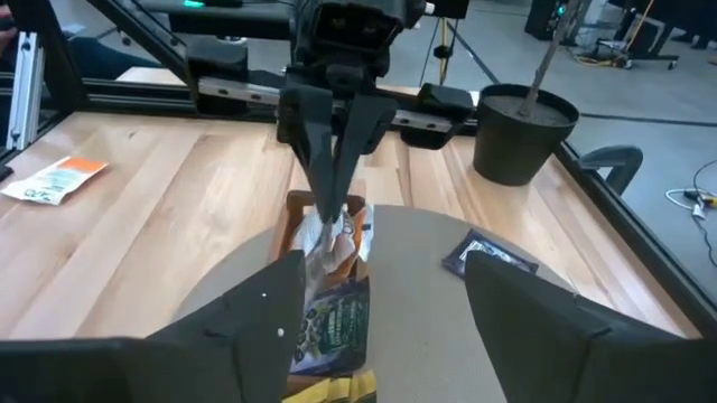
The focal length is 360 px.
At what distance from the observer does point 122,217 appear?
14.77 inches

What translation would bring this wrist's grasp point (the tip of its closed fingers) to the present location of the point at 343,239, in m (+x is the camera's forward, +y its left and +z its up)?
(0.146, 0.019, -0.006)

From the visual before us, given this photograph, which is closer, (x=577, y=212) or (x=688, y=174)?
(x=577, y=212)

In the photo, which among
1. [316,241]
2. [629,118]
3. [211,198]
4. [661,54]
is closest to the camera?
[316,241]

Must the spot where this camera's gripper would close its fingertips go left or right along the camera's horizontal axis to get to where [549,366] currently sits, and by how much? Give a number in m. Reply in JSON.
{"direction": "right", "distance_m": 0.027}

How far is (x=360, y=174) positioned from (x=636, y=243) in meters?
0.324

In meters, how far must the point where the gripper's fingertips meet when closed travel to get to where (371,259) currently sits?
0.253

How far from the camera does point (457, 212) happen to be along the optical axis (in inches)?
16.80

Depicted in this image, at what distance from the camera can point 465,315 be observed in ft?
1.043

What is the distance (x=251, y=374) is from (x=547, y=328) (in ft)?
0.185

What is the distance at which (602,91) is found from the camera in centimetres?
310.9

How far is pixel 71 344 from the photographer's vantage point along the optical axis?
0.114ft

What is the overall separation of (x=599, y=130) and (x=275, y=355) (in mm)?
3045

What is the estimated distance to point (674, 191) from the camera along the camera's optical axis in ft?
6.571

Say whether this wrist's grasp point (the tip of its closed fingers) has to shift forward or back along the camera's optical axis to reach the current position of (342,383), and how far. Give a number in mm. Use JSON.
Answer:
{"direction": "forward", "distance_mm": 96}

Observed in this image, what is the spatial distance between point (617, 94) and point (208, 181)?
12.082ft

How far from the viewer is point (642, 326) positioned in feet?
0.210

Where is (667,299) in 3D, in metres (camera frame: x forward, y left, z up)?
(0.351, -0.304, -0.093)

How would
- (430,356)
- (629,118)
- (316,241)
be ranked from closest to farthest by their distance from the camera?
(316,241), (430,356), (629,118)

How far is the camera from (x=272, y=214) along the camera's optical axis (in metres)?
0.398

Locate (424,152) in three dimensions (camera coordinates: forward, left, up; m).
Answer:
(0.524, -0.098, 0.074)

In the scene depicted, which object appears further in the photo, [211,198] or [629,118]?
[629,118]

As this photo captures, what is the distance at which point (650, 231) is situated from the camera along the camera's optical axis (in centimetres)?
40.0

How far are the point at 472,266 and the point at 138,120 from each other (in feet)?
1.869

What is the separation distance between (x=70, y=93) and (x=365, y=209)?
492mm

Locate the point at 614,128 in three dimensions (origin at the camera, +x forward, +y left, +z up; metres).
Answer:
(2.573, -1.850, 0.543)

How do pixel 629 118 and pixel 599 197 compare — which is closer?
pixel 599 197
